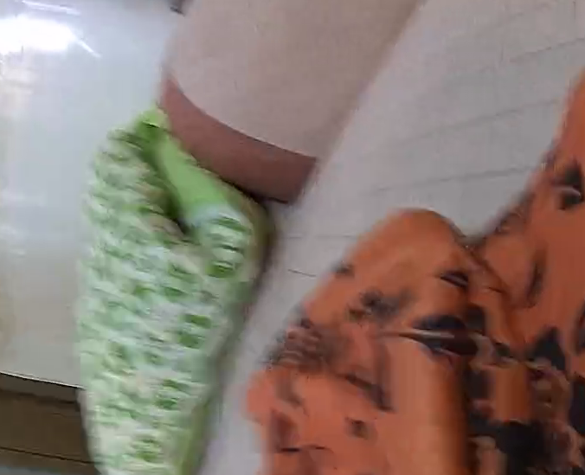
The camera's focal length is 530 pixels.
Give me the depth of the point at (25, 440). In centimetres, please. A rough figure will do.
The camera is 116 cm from the point at (25, 440).

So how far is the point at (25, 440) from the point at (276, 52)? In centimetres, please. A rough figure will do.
Looks like 112 cm.

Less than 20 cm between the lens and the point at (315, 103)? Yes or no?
No

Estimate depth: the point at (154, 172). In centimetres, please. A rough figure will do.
Depth: 72 cm.

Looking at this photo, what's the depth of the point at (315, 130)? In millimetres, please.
Estimated at 583 mm.

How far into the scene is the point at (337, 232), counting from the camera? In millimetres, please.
Maybe 442 mm.

